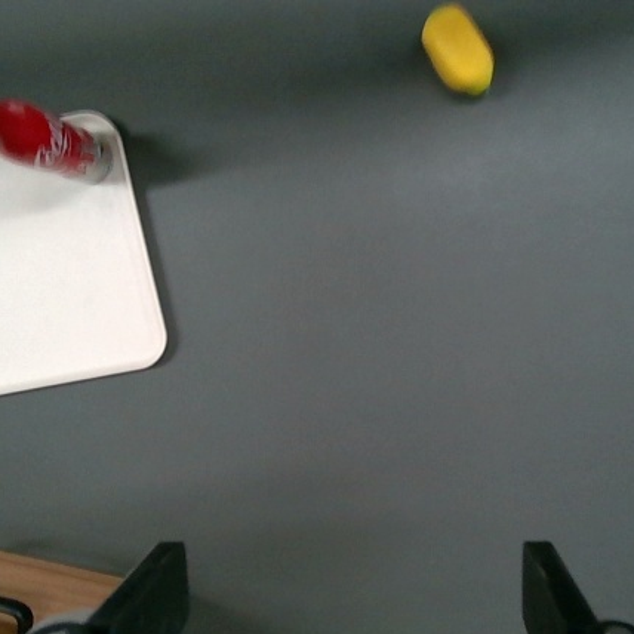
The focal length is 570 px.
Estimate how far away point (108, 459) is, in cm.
61.2
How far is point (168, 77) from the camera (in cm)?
56.0
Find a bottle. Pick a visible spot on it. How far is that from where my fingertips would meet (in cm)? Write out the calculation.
Where the fingertips would meet: at (348, 552), depth: about 15.5 cm
Bottle: at (19, 132), depth: about 45.0 cm
Ahead = object depth - fingertip depth = 45.0 - 15.5 = 29.5 cm
Right of the fingertips: about -28.0 cm
Down from the fingertips: about -23.2 cm
Total distance = sqrt(ahead^2 + right^2 + down^2) = sqrt(29.5^2 + (-28.0)^2 + (-23.2)^2) = 46.8 cm
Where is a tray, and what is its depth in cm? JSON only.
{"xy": [30, 292], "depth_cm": 58.9}
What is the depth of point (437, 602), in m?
0.632
